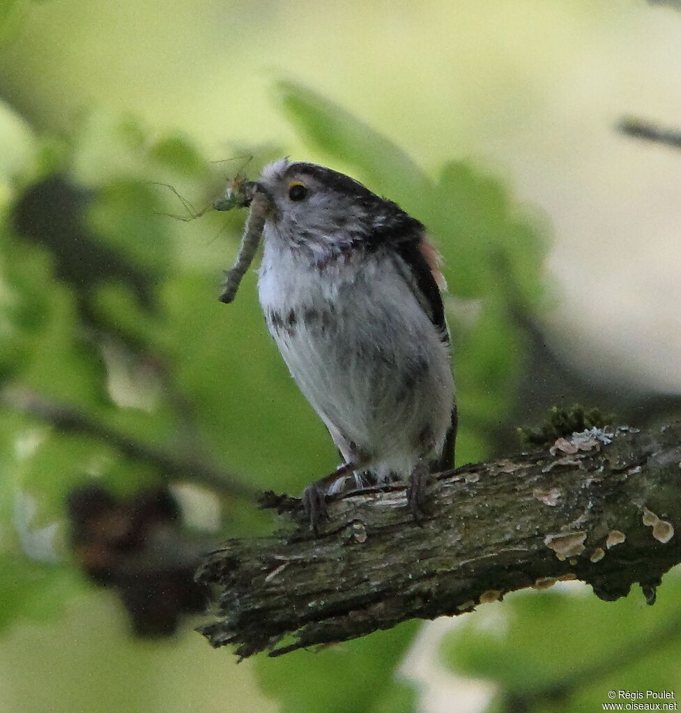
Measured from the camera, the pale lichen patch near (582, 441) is 0.226 meters away.
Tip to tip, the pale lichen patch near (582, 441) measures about 0.012 meters.
